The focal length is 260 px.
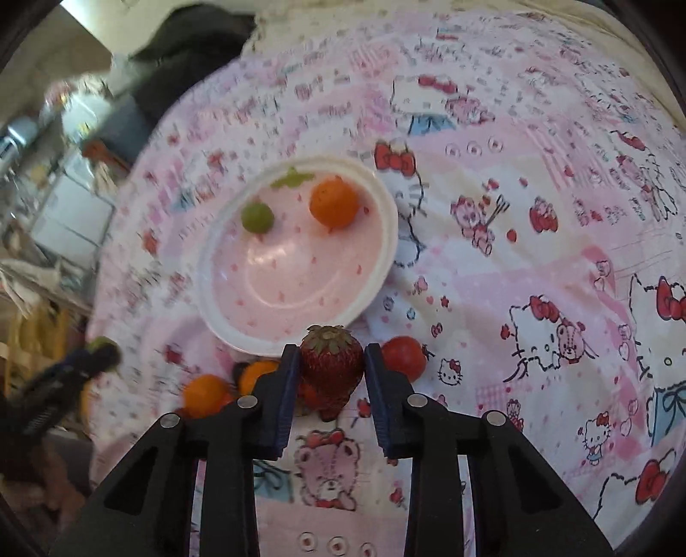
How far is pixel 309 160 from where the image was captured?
24.8 centimetres

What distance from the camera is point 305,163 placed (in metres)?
0.251

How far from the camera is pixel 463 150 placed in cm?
19.4

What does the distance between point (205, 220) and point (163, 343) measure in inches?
5.89

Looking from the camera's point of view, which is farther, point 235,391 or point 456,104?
point 456,104

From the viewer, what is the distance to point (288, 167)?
257 mm

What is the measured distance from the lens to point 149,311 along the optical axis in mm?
264

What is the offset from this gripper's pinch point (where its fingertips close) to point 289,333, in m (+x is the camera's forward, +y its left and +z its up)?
(0.071, 0.034, -0.001)

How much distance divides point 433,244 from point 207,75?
39.92 inches

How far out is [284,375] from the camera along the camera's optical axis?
92 millimetres

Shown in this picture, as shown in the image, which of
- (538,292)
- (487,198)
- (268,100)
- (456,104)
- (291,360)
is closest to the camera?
(291,360)

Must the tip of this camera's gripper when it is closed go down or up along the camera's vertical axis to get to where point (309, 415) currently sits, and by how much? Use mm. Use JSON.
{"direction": "down", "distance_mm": 55}

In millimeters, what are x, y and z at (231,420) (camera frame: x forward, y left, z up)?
(65, 29, -39)

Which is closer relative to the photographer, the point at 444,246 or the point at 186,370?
the point at 444,246

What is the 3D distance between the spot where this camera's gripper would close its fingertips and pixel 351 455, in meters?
0.077

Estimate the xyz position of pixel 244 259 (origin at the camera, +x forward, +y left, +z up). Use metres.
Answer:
(0.259, 0.090, 0.026)

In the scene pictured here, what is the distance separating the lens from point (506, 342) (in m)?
0.134

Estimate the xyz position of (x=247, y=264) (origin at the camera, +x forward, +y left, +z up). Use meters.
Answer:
(0.255, 0.085, 0.021)

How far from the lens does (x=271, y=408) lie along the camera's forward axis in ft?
0.245

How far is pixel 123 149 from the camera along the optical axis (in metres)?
0.371

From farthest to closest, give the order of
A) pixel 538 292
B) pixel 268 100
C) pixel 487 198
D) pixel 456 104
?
1. pixel 268 100
2. pixel 456 104
3. pixel 487 198
4. pixel 538 292

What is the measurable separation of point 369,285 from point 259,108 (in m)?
0.378

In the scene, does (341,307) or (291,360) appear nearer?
(291,360)

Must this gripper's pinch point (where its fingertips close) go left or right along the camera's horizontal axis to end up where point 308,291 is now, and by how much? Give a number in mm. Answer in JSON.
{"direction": "left", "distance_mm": 21}

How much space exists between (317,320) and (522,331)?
0.147 m

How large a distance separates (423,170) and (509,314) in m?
0.138

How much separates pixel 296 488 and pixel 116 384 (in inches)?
10.40
